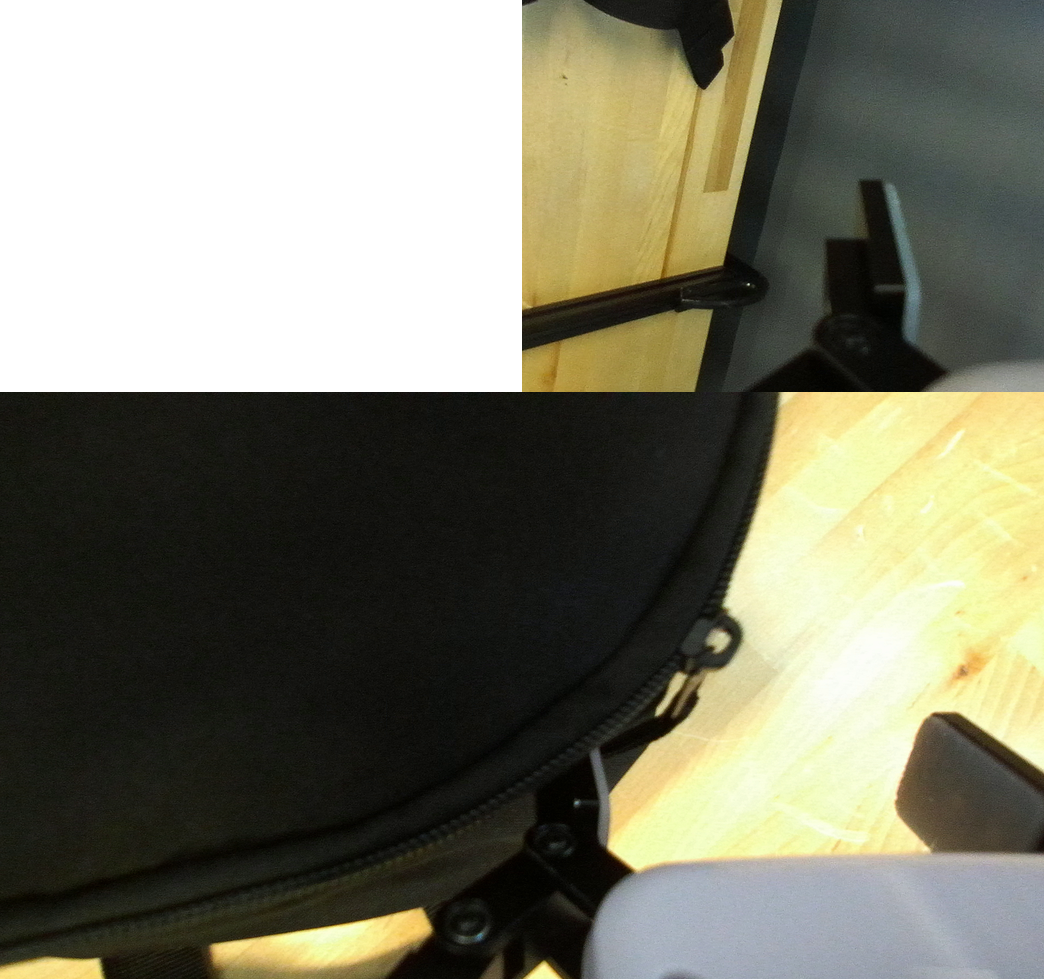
point 564,122 range from camera:
45.8 cm
point 665,317 z-depth:
60.2 cm
closest to lens, point 663,224 or point 764,159:
Point 663,224
point 753,175 z distance from camera:
73.4 cm
